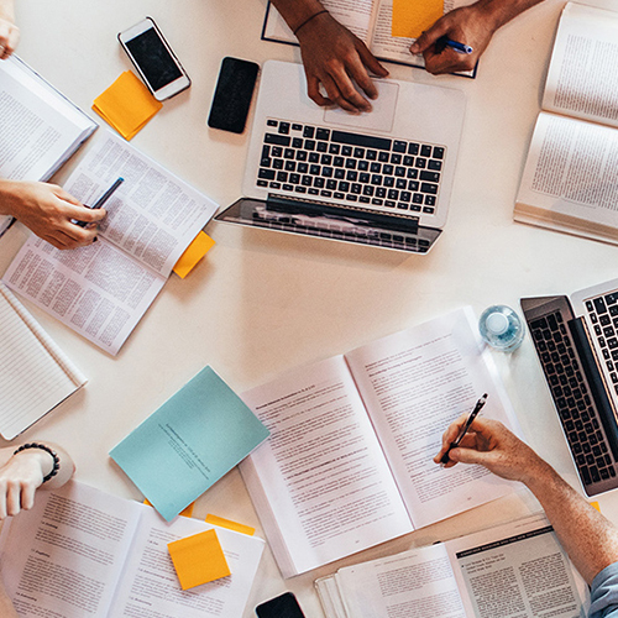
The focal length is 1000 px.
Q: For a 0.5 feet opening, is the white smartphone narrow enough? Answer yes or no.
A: Yes
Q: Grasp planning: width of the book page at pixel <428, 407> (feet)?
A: Approximately 0.7 feet
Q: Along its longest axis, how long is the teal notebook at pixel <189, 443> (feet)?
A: Approximately 0.7 feet
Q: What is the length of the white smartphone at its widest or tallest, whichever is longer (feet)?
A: Approximately 0.4 feet
